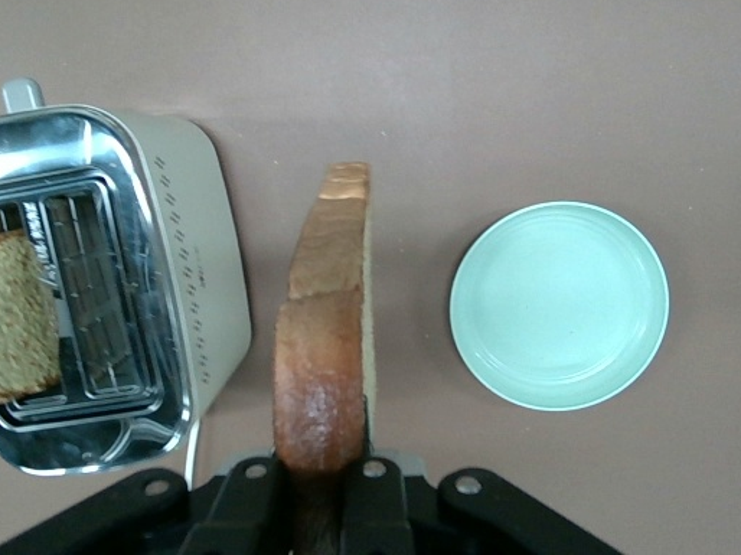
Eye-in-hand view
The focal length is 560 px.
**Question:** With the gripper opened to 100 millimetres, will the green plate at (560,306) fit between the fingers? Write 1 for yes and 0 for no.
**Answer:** 0

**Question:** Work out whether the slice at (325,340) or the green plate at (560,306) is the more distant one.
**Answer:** The farther one is the green plate.

